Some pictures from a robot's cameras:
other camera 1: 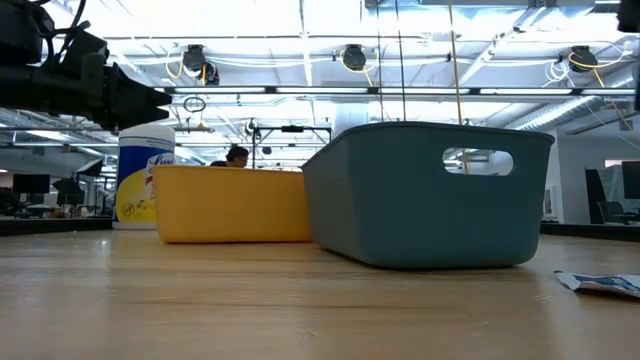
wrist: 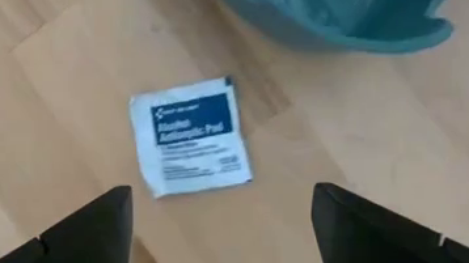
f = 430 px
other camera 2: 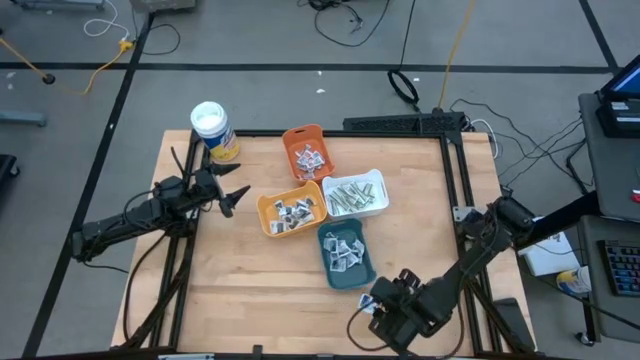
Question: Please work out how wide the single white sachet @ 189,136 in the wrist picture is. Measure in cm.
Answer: Just about 4.6 centimeters.

